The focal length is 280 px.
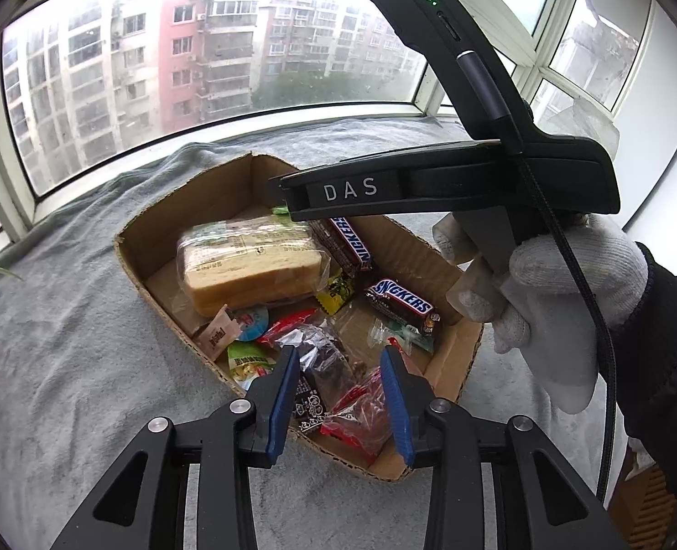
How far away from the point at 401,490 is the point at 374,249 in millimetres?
201

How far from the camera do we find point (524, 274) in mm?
76

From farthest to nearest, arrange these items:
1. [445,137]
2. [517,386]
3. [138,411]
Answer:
[445,137] → [517,386] → [138,411]

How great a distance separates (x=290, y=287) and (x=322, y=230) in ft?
0.182

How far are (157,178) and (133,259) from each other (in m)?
0.163

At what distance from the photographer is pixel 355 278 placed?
23.6 cm

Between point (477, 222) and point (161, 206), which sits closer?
point (477, 222)

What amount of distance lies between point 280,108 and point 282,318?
401mm

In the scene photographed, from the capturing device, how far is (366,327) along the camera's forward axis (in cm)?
22.3

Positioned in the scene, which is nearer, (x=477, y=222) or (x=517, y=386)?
(x=477, y=222)

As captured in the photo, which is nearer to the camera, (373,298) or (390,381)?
(390,381)

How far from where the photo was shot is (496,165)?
67 mm

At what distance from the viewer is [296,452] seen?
16.2 cm

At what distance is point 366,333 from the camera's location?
0.219 m

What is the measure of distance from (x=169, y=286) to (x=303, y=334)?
0.131 meters

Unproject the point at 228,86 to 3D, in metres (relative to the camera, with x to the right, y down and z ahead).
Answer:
(-0.167, -0.287, 0.333)

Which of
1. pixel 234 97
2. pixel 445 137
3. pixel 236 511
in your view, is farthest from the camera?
pixel 445 137

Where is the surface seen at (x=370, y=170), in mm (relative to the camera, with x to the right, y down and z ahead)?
(10, -34, 86)

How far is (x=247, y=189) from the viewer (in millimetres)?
273

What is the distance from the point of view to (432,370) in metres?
0.204

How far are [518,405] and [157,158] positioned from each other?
522 millimetres

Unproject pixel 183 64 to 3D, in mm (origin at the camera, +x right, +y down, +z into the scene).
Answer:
(-212, -290, 257)

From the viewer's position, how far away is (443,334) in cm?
23.5
